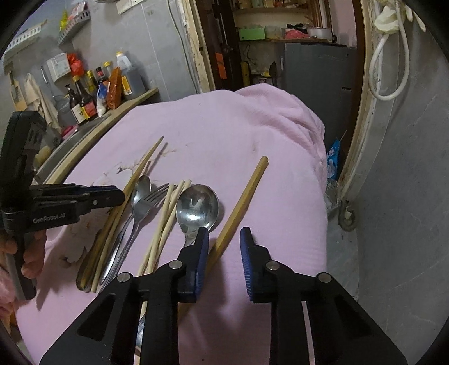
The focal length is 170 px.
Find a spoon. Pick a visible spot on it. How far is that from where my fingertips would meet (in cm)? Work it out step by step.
Where the fingertips would meet: pixel (224, 235), depth: about 12.9 cm
Spoon: pixel (197, 205), depth: about 14.5 cm
Ahead = object depth - fingertip depth = 14.5 - 12.9 = 1.6 cm
Right of the fingertips: about -2.3 cm
Down from the fingertips: about -2.1 cm
Total distance = sqrt(ahead^2 + right^2 + down^2) = sqrt(1.6^2 + (-2.3)^2 + (-2.1)^2) = 3.5 cm
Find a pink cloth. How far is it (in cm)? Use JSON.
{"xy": [219, 134], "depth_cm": 24.4}
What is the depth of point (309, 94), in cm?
82.5
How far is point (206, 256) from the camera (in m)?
0.097
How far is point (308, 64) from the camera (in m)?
0.683
